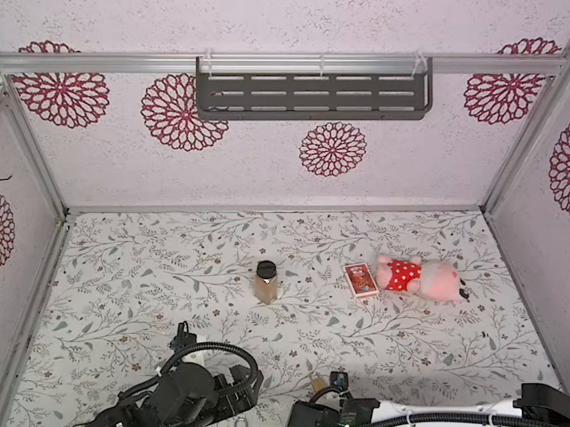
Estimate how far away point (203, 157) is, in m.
1.152
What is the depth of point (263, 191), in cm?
124.5
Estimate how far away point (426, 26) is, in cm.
90.9
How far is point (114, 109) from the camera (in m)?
1.049
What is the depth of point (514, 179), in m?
1.172
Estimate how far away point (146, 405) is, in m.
0.595
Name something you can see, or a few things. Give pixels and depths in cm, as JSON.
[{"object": "pink plush toy", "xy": [439, 281], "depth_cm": 100.8}, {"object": "red playing card box", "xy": [359, 277], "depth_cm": 107.1}]
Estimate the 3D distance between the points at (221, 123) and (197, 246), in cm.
31.2
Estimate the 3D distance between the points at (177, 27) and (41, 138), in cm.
44.7
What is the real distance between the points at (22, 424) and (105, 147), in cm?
64.9
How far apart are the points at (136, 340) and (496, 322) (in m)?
0.799
